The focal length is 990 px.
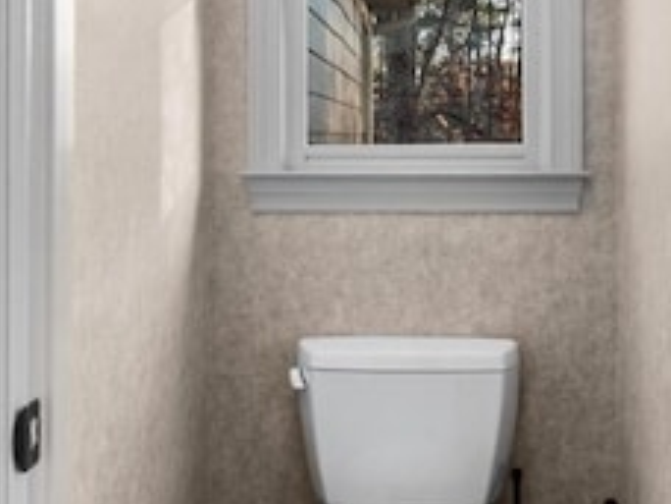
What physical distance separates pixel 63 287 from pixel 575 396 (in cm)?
164

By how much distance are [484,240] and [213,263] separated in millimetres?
636

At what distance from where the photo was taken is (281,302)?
2.34 metres

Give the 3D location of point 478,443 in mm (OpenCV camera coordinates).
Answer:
(307, 406, 2097)

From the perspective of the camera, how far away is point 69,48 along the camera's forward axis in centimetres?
91

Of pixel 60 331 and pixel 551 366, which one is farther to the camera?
pixel 551 366

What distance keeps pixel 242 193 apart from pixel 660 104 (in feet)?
3.26

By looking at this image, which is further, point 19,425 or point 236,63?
point 236,63

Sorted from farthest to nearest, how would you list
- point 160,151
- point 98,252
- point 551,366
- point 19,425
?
point 551,366 > point 160,151 > point 98,252 > point 19,425

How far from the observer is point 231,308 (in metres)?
2.35

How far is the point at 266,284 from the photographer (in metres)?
2.34

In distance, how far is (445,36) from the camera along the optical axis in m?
2.40

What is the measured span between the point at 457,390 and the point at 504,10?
933 mm

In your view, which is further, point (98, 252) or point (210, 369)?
point (210, 369)

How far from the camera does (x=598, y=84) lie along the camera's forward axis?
2275mm

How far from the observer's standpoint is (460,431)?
209 cm

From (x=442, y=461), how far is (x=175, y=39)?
103 cm

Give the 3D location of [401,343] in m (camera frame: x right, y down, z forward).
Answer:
(0.15, 0.20, 2.20)

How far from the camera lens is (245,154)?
2.33m

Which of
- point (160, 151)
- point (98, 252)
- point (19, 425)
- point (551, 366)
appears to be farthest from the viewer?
point (551, 366)

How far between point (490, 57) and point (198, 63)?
2.28ft

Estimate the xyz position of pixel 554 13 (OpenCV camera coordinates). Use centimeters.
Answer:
(51, -56, 229)

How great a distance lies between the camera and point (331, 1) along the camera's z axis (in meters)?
2.42
